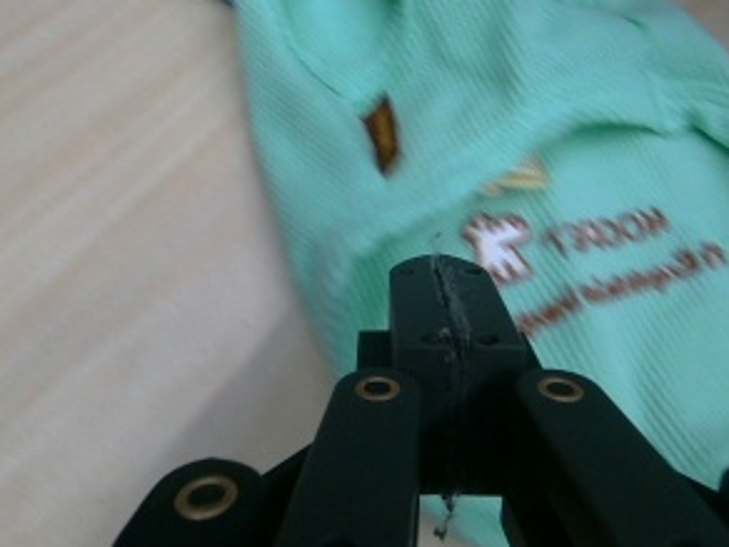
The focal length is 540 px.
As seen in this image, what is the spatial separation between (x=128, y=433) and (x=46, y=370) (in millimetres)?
29

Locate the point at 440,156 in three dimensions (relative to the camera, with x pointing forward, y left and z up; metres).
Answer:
(0.163, -0.023, 0.036)

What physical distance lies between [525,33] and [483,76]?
0.021 meters

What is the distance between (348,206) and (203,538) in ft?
0.380

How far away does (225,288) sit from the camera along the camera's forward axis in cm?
15.7

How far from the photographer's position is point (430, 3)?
180mm

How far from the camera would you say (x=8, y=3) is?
19.0 centimetres

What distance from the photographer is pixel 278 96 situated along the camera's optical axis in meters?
0.174

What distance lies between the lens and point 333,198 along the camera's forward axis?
161mm

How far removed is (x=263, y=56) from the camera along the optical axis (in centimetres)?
17.7

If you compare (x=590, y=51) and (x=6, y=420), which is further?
(x=590, y=51)

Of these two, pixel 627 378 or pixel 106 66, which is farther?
pixel 106 66

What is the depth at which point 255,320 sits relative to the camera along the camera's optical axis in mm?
154

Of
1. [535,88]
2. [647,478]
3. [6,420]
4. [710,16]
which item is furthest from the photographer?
[710,16]

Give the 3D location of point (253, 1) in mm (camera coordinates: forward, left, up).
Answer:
(181, 37, 91)

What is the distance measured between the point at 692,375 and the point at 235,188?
14.7cm

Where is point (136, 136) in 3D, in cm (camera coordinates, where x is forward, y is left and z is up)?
(17.3, 7.2, 4.3)

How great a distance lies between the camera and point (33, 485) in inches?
5.42

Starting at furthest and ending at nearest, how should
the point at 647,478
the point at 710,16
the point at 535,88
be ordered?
the point at 710,16
the point at 535,88
the point at 647,478

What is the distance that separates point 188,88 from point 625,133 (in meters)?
0.148

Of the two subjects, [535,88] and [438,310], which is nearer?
[438,310]

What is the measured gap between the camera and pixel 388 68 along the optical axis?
180 mm

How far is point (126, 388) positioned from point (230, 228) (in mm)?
53
